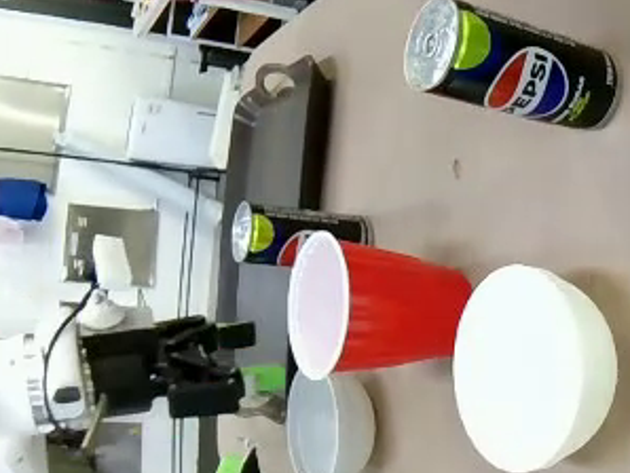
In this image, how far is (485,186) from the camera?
0.517 m

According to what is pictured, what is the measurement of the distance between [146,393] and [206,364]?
2.26 inches

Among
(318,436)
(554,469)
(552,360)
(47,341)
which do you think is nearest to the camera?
(552,360)

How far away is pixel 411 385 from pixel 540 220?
193 millimetres

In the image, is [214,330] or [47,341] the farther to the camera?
[214,330]

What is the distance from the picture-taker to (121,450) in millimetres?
4549

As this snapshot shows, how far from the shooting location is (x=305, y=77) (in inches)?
31.81

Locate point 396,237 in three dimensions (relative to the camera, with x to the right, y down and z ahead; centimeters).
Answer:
(6.7, 0.1, 63.5)

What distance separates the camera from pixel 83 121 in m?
4.788

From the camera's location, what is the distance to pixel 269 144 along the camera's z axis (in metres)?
0.911

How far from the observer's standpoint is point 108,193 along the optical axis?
479.1 centimetres

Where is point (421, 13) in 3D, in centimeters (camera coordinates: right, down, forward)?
(5.3, -11.7, 38.8)

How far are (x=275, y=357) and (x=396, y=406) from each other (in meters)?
0.267

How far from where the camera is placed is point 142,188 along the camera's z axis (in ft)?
15.913

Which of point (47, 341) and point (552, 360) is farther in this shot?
point (47, 341)

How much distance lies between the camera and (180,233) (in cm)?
489.4

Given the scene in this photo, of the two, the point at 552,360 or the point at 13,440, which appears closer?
the point at 552,360

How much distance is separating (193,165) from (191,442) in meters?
1.732

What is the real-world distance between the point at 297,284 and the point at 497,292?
0.167 meters

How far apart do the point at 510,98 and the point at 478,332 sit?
13.7cm

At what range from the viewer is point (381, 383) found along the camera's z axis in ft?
2.101

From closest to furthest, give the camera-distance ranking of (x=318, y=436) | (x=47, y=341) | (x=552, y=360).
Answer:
1. (x=552, y=360)
2. (x=47, y=341)
3. (x=318, y=436)

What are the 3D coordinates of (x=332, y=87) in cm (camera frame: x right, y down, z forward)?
(1.6, -15.5, 79.5)
